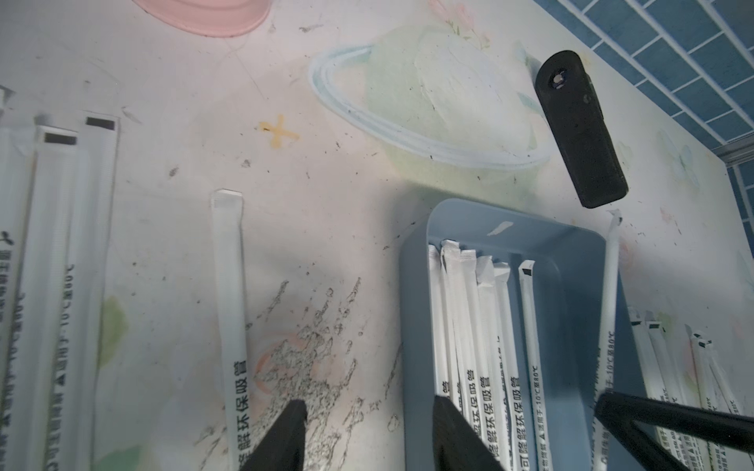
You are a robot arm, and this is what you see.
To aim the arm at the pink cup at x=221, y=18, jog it 9 cm to the left and 13 cm up.
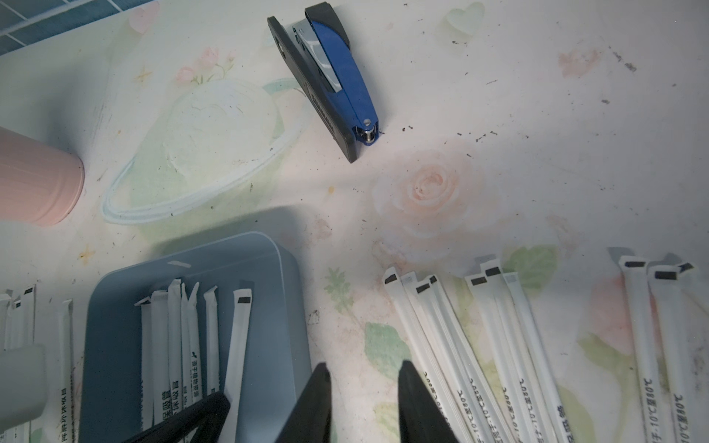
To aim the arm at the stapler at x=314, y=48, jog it 4 cm to the left and 13 cm up.
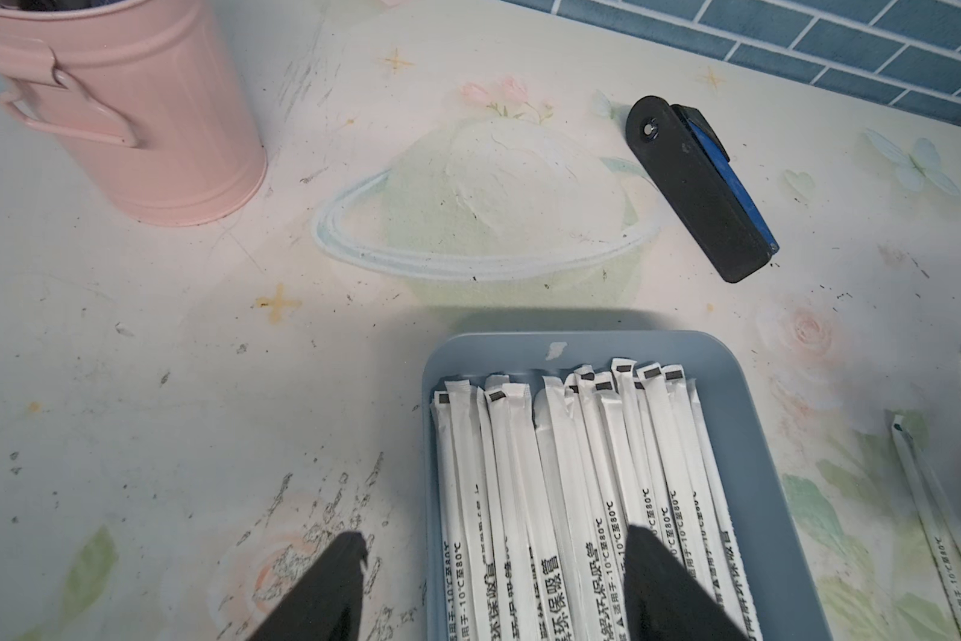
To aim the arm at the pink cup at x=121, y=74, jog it 15 cm to the left and 9 cm up.
